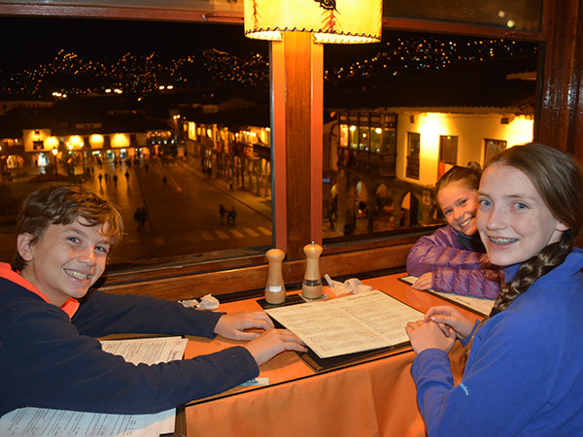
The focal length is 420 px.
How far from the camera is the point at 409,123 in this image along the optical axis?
17828 mm

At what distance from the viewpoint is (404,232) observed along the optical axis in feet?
7.53

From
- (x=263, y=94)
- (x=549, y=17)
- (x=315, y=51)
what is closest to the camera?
(x=315, y=51)

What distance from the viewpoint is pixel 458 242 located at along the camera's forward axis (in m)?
2.02

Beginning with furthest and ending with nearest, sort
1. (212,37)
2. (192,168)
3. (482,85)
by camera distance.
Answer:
(192,168) > (482,85) > (212,37)

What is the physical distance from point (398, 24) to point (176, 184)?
48.1 meters

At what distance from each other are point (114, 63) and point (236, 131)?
295 inches

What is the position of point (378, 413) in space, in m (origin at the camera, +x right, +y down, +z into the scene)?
(0.25, 0.57, 1.24)

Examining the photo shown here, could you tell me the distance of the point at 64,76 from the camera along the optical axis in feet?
40.7

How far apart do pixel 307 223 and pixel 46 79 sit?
14.4 meters

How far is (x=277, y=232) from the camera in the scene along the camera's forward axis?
1915 millimetres

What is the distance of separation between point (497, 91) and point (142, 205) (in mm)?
34867

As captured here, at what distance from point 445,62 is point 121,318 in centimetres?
1903

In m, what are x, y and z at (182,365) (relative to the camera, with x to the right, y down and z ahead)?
(-0.27, 0.36, 1.04)

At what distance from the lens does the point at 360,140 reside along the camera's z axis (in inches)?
872

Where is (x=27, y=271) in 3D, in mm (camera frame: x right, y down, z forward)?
(-684, 137, 1094)

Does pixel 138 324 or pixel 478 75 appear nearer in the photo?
pixel 138 324

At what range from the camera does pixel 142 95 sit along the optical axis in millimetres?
22328

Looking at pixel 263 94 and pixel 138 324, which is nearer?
pixel 138 324

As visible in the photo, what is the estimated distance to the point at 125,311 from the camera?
139 centimetres

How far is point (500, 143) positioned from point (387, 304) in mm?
12443

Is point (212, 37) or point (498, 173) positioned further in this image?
point (212, 37)

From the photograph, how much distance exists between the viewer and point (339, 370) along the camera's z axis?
3.76 feet
